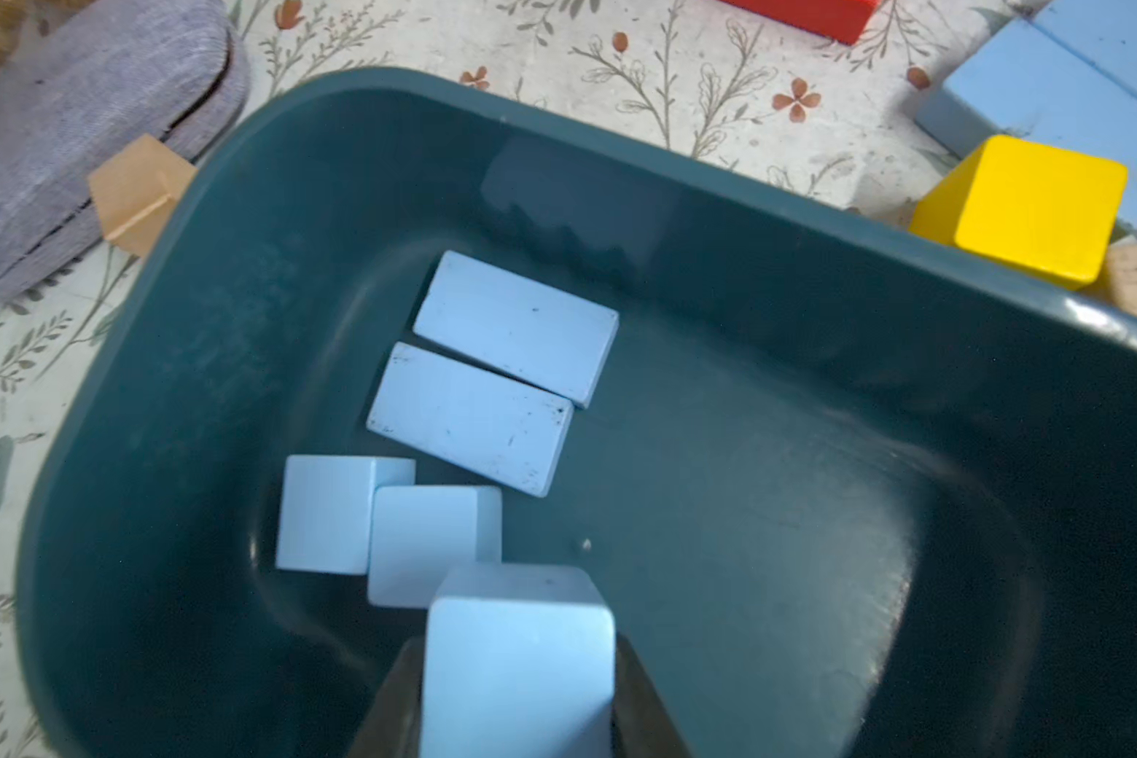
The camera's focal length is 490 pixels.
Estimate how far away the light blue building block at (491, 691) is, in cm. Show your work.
True size ≈ 2.8 cm
Opposite edges: (422, 690), (612, 695)
Size in pixels = √((612 − 422)² + (695 − 690)²) = 190 px
Depth = focal length × true size / size in pixels = 490 × 2.8 / 190 = 7.2 cm
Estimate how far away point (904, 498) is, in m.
0.130
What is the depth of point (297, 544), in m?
0.129
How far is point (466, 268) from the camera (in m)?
0.154
